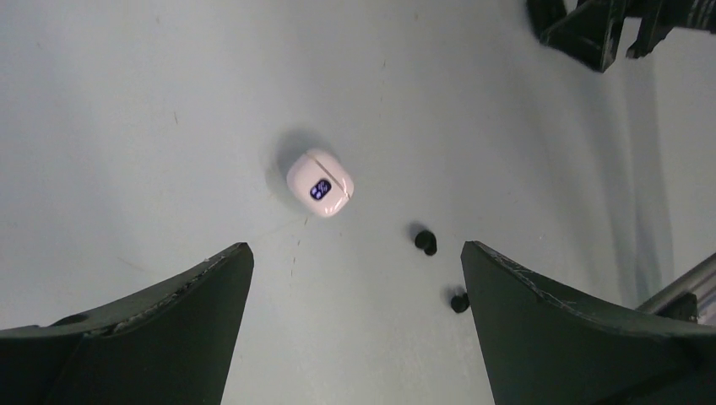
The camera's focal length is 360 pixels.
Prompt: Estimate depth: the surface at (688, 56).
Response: Approximately 53.4 centimetres.

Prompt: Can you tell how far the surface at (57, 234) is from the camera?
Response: It's about 24.1 centimetres away.

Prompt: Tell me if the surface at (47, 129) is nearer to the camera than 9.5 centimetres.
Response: no

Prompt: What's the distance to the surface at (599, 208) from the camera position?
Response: It's about 48.3 centimetres away.

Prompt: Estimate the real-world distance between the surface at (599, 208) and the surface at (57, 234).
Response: About 57.7 centimetres, straight-line.

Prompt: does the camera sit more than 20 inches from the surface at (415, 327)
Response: no

